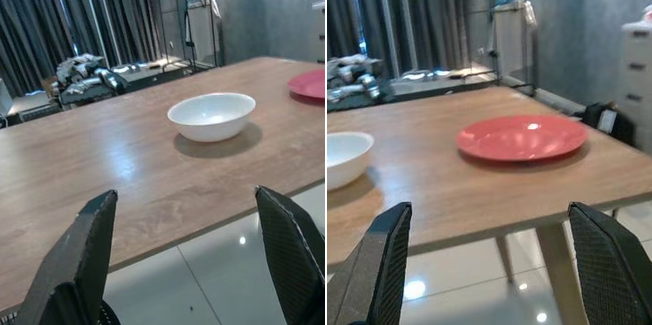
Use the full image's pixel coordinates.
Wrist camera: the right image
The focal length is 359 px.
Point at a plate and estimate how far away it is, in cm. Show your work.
Location: (522, 138)
Endpoints: (456, 145), (589, 133)
Apparent size = √((589 - 456)² + (145 - 133)²) = 134 px
Physical size ≈ 19.7 cm
Distance from the camera = focal length × physical size / apparent size = 359 × 19.7 / 134 = 52.8 cm
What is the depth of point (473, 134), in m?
0.603
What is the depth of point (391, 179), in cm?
49.1
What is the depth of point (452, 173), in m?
0.494
